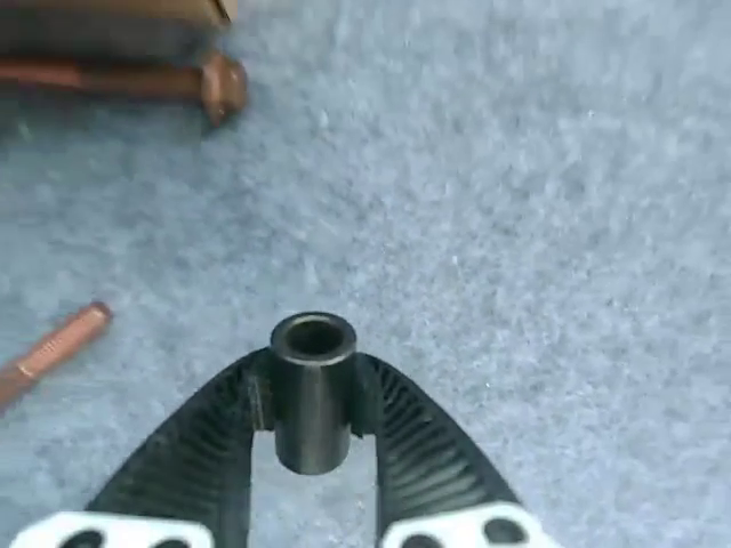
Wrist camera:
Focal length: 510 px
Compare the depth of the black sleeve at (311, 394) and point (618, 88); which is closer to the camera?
The black sleeve at (311, 394) is nearer the lens.
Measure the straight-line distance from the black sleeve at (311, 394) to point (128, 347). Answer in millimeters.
roughly 98 millimetres
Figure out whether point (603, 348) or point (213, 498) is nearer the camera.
Looks like point (213, 498).
